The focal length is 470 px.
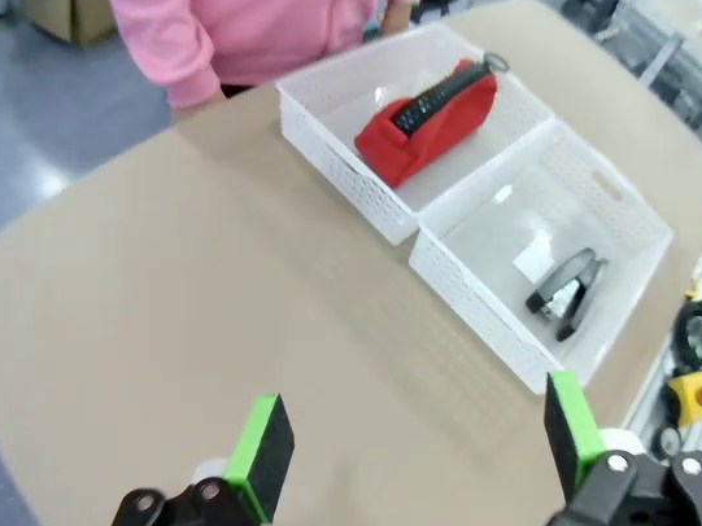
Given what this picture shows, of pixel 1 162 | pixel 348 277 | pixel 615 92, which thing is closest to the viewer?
pixel 348 277

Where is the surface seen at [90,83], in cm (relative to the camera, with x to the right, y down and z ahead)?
(-113.3, -77.4, 172.2)

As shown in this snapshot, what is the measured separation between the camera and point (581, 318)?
1.549 feet

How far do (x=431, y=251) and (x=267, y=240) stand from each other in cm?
16.3

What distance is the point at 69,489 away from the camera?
31.6 centimetres

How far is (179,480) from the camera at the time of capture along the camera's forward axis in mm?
344

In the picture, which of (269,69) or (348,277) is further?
(269,69)

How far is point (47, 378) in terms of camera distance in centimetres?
35.6

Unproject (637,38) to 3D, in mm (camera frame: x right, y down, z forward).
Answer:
(2288, -1823, 2989)

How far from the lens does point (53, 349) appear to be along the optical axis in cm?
37.1

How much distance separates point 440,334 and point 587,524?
0.393 m

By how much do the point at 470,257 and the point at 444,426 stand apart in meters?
0.190

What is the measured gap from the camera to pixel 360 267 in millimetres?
475

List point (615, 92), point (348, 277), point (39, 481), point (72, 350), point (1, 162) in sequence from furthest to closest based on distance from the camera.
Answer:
point (1, 162)
point (615, 92)
point (348, 277)
point (72, 350)
point (39, 481)

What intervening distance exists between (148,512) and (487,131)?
2.044 ft

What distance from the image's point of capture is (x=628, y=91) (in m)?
0.796

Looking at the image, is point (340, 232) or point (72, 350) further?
point (340, 232)

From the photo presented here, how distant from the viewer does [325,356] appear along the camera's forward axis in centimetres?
42.3

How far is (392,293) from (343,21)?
0.464 metres

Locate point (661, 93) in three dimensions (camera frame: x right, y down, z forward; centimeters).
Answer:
(170.6, -94.5, 209.2)

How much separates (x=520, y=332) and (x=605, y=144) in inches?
18.37

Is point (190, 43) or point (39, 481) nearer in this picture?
point (39, 481)

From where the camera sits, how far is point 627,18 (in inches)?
118.35
